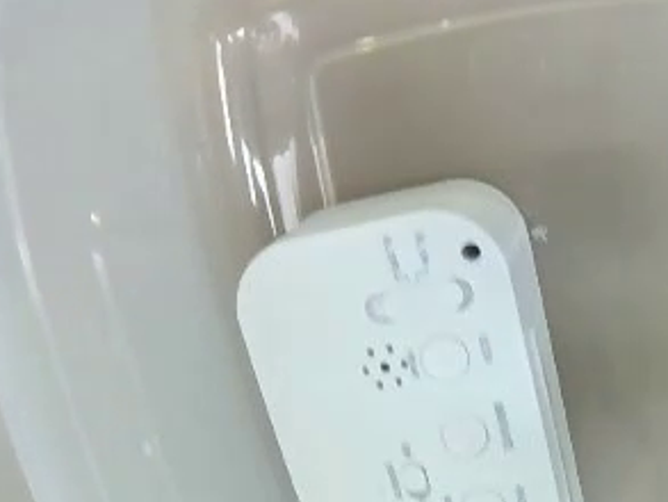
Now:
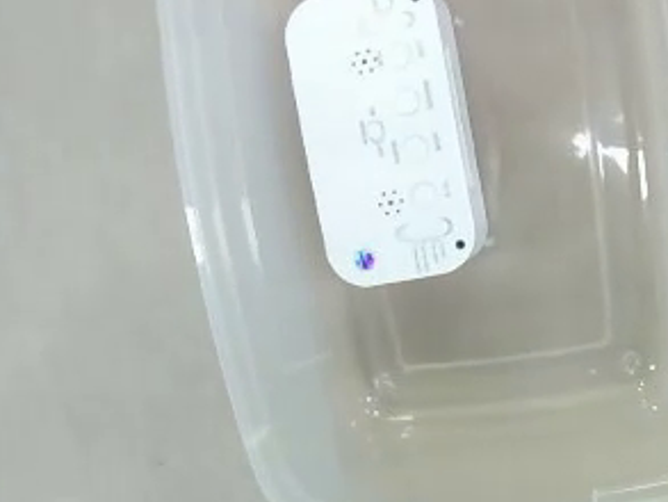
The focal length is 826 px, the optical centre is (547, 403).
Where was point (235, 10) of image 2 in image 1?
[148, 263]
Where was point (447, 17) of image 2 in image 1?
[526, 250]
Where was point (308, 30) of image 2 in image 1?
[279, 303]
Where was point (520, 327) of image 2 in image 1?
out of view
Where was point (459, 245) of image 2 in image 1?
out of view
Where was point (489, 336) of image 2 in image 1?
out of view
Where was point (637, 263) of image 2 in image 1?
out of view
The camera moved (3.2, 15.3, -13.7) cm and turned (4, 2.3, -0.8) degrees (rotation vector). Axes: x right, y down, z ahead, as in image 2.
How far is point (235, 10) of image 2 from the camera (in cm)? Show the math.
In image 1: (148, 263)
Lens distortion: too large to triangulate
Estimated depth ≈ 32.3 cm
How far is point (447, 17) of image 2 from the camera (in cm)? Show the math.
In image 1: (526, 250)
Lens distortion: too large to triangulate
Estimated depth ≈ 35.7 cm
